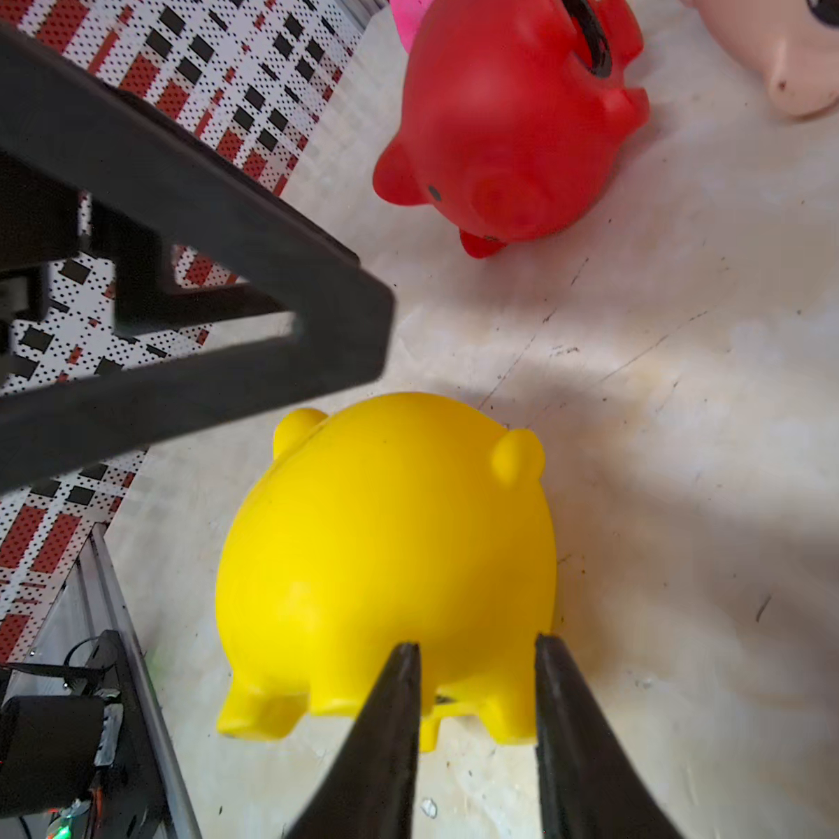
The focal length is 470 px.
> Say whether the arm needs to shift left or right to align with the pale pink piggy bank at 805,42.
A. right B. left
A
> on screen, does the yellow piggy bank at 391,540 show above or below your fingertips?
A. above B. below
A
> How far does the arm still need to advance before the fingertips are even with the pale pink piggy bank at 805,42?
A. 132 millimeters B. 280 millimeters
A
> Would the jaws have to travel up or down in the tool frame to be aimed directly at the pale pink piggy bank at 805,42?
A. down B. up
B
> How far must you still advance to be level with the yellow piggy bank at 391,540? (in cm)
2.8 centimeters
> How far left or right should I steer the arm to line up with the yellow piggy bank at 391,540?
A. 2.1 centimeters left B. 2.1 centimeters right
A
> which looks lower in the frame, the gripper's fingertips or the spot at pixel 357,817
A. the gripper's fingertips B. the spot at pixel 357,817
B
